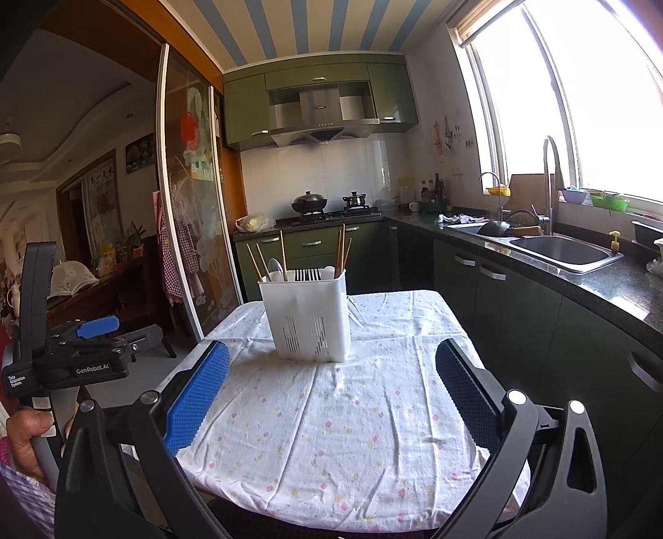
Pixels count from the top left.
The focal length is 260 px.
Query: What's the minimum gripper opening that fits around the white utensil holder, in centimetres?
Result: The white utensil holder is approximately 14.0 cm in width.
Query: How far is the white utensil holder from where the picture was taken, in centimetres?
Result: The camera sees the white utensil holder at a depth of 41.0 cm.
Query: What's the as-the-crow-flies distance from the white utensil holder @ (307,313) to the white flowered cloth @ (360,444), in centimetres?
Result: The actual distance between the white utensil holder @ (307,313) and the white flowered cloth @ (360,444) is close to 22.0 cm.
